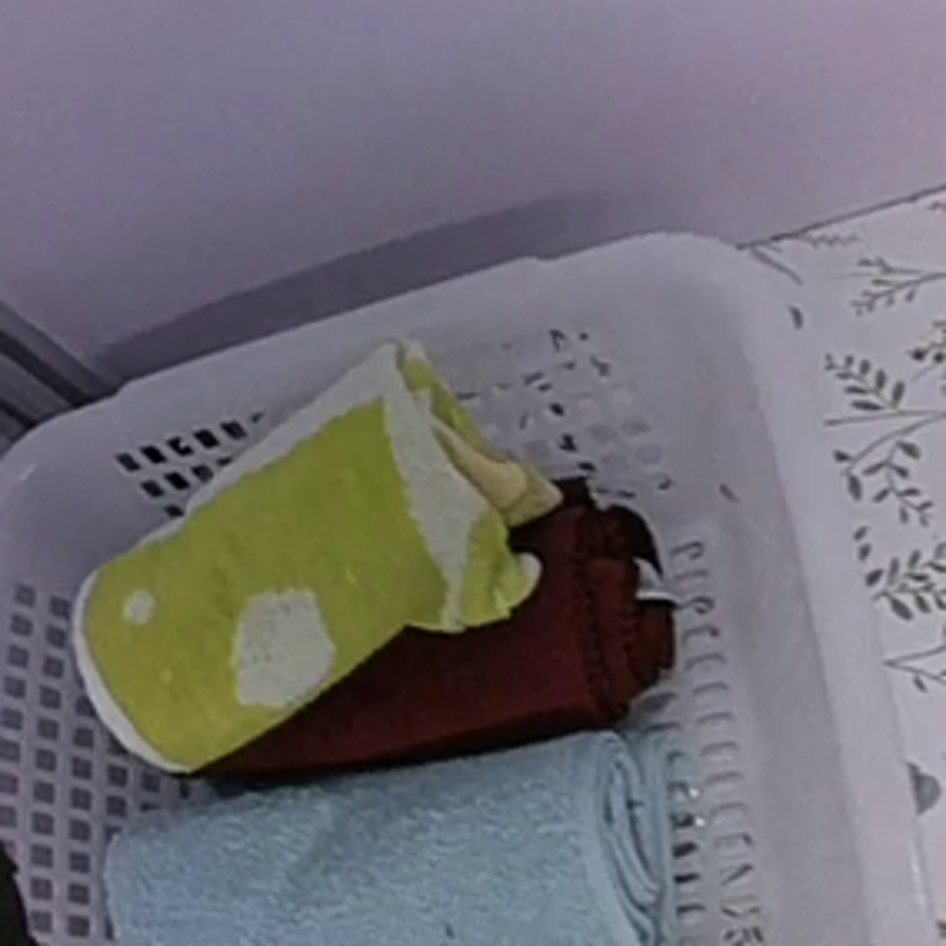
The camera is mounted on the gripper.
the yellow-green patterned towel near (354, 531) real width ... 6.1 cm
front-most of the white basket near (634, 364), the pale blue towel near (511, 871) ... the pale blue towel
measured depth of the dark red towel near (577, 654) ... 29.5 cm
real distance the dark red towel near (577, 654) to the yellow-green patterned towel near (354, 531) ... 7.1 cm
